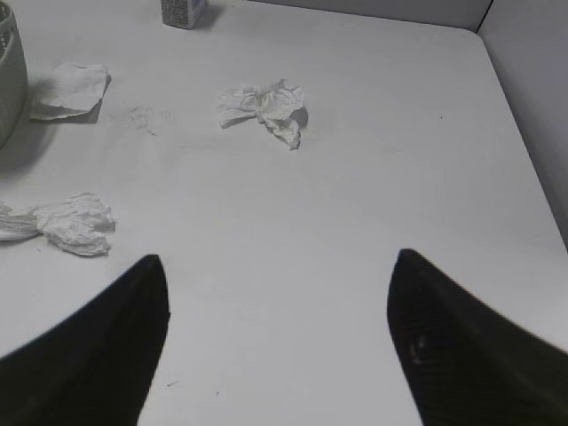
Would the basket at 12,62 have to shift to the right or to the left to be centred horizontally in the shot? right
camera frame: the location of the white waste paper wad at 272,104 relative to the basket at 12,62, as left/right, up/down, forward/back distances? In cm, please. right 21.8 cm, down 1.4 cm, forward 9.9 cm
